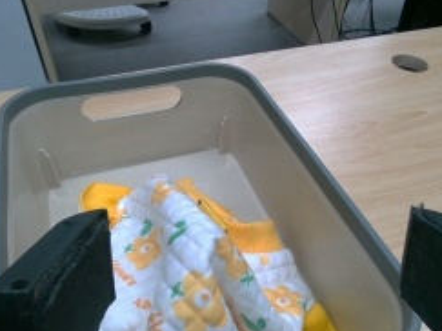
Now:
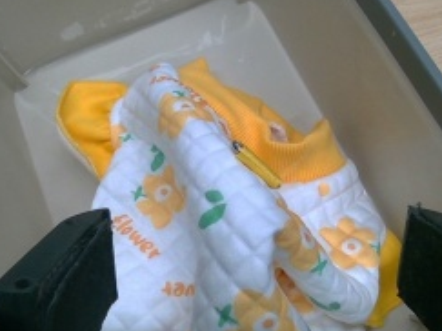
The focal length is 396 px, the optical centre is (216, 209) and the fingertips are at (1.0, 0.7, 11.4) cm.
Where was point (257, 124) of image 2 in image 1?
[221, 213]
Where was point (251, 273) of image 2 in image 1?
[197, 260]
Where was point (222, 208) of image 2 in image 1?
[184, 229]
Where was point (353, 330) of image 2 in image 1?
out of view
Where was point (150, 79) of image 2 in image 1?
[150, 177]
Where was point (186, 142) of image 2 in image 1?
[168, 202]
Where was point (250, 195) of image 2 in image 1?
[203, 222]
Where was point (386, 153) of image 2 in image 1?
[317, 249]
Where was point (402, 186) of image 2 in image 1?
[328, 273]
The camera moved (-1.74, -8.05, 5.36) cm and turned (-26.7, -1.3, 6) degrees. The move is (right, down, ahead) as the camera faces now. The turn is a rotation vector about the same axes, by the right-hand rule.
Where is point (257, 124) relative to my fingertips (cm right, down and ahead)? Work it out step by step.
Same point in image 1: (221, 213)
Lens distortion: small
With the camera's turn undone = (221, 213) rotated by (26.7, 1.3, -6) degrees = (221, 14)
Parallax in y = 14 − 124 = -110 px
Pixels from centre = 14 − 209 = -195 px
Depth = (focal length × move down − pixels from centre × move ahead) ÷ parallax = (396 × (-8.05) − (-195) × 5.36) ÷ (-110) = (-3187.8 − (-1045.2)) ÷ (-110) = -2142.6 ÷ (-110) = 19.5 cm
Right of the camera = (x − centre x) × depth ÷ focal length = (257 − 216) × 19.5 ÷ 396 = 2.0 cm
Down from the camera = (y − centre y) × depth ÷ focal length = (124 − 209) × 19.5 ÷ 396 = -4.2 cm
From the fingertips = (right, down, depth) − fingertips = (2.0, -4.2, 19.5) − (1.0, 0.7, 11.4) = (1.0, -4.9, 8.1) cm
Would closing now pinch that exact spot? no
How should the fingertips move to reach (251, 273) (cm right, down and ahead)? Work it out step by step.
Same point in image 1: (197, 260)
Lens distortion: small
With the camera's turn undone = (197, 260) rotated by (26.7, 1.3, -6) degrees = (201, 72)
Parallax in y = 72 − 273 = -201 px
Pixels from centre = 72 − 209 = -137 px
Depth = (focal length × move down − pixels from centre × move ahead) ÷ parallax = (396 × (-8.05) − (-137) × 5.36) ÷ (-201) = (-3187.8 − (-734.32)) ÷ (-201) = -2453.48 ÷ (-201) = 12.2 cm
Right of the camera = (x − centre x) × depth ÷ focal length = (251 − 216) × 12.2 ÷ 396 = 1.1 cm
Down from the camera = (y − centre y) × depth ÷ focal length = (273 − 209) × 12.2 ÷ 396 = 2.0 cm
From the fingertips = (right, down, depth) − fingertips = (1.1, 2.0, 12.2) − (1.0, 0.7, 11.4) = (0.1, 1.3, 0.8) cm
Would closing now pinch that exact spot? maybe
